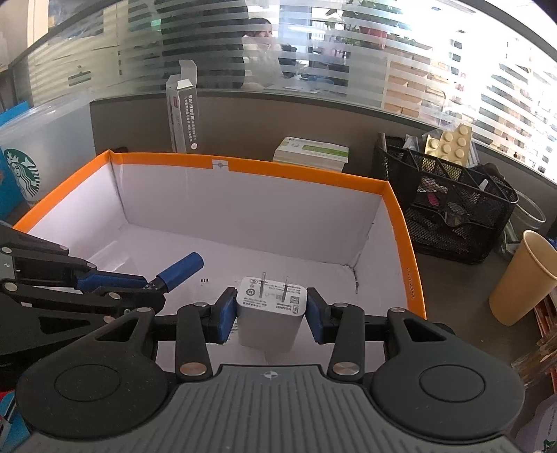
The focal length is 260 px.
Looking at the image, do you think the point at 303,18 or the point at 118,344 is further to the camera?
the point at 303,18

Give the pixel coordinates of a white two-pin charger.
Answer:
[267,327]

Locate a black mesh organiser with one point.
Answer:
[442,205]

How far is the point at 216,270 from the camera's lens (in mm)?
250

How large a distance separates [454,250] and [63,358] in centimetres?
36.6

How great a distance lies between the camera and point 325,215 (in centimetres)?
22.3

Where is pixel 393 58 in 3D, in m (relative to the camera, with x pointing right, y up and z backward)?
(0.160, 0.221, -0.249)

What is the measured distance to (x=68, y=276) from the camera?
122 mm

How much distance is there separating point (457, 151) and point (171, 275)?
1.206ft

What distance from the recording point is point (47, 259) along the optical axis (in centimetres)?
11.1

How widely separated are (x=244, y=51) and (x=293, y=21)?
8.1 centimetres

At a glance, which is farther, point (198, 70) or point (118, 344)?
point (198, 70)

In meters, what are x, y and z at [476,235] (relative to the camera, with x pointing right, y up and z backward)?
(0.257, -0.005, -0.246)

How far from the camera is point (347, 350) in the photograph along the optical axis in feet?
0.21

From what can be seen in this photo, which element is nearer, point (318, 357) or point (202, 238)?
point (318, 357)

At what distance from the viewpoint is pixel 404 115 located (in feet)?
0.95

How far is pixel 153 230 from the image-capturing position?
290mm

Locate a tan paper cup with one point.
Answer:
[522, 275]

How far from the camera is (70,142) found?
220mm

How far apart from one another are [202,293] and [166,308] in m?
0.04
